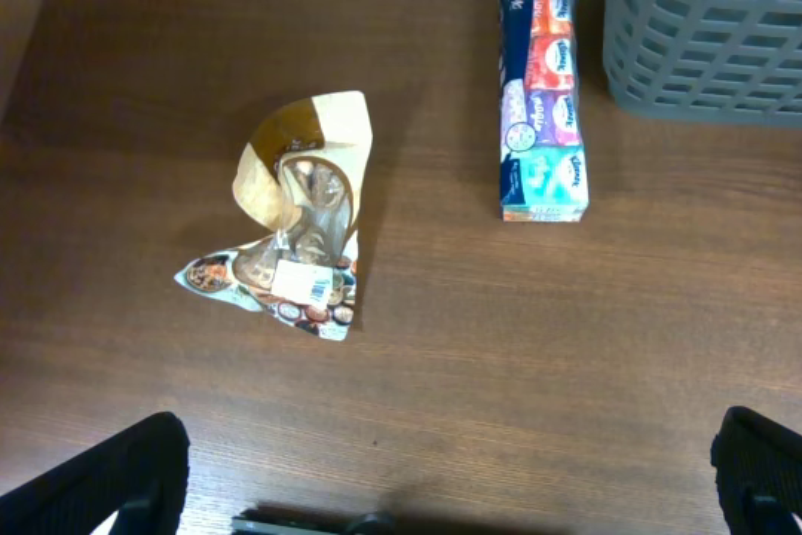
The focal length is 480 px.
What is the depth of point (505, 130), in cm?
41.3
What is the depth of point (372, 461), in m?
0.413
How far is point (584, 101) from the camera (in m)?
0.475
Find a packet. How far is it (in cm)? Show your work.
Pixel: (285, 275)
Endpoints: (259, 310), (336, 93)
Span in the image = √((336 − 259)² + (310 − 93)²) = 230 px
True span ≈ 19.9 cm
Distance = focal length × true span / span in the image = 480 × 19.9 / 230 = 41.5 cm
